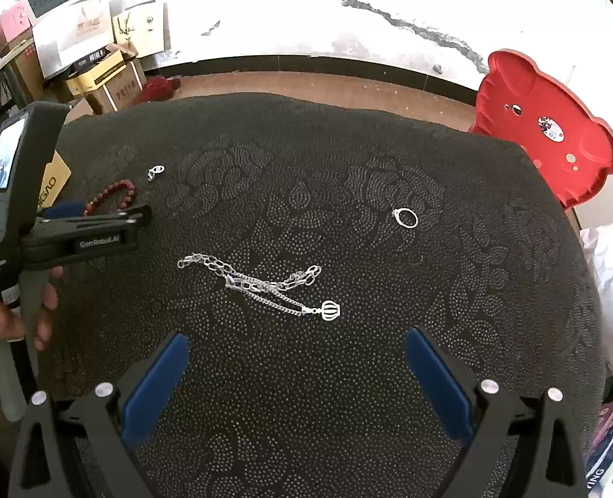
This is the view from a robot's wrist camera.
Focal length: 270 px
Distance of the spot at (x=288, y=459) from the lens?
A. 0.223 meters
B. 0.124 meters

B

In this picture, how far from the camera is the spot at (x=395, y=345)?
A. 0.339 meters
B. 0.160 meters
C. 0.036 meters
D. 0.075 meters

B

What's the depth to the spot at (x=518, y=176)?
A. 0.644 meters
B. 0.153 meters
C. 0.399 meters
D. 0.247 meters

D

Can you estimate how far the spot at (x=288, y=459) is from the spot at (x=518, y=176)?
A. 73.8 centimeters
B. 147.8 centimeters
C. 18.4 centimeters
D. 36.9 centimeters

D

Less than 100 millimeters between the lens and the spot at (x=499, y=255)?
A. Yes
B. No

B

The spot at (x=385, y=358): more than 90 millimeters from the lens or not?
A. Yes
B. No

A

